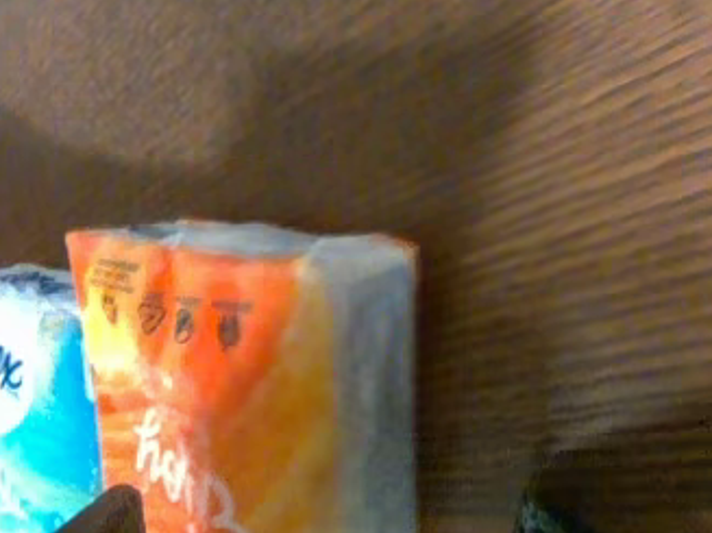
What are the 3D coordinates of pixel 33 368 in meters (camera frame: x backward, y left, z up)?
(-0.119, 0.055, -0.018)

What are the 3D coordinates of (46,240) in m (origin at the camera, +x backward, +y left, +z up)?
(-0.160, 0.072, 0.006)

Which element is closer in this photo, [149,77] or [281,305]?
[281,305]

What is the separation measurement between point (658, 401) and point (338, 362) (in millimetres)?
38

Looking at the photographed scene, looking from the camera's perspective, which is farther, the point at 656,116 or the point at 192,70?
the point at 192,70

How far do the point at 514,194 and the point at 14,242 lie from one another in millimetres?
132

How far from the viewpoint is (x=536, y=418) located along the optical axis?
9.4 cm

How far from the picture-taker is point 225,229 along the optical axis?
0.110 meters

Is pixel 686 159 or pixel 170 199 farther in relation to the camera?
pixel 170 199

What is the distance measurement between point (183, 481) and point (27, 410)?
0.048 m

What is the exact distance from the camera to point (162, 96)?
0.128m

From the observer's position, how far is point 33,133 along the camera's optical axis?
0.514 feet

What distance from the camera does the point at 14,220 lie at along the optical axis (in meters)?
0.169

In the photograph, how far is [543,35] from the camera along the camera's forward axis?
0.085 metres

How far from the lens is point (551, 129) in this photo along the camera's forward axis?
0.283ft

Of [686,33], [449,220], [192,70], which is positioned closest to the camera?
[686,33]

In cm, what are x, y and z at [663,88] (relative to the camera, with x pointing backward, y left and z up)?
(-7.8, -3.3, 2.0)

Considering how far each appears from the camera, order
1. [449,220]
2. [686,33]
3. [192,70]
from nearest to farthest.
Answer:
1. [686,33]
2. [449,220]
3. [192,70]

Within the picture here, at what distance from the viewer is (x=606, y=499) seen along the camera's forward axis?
0.090 metres

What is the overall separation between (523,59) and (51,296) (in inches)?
3.35

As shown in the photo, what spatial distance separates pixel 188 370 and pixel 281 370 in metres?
0.013

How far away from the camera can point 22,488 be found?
12.4cm
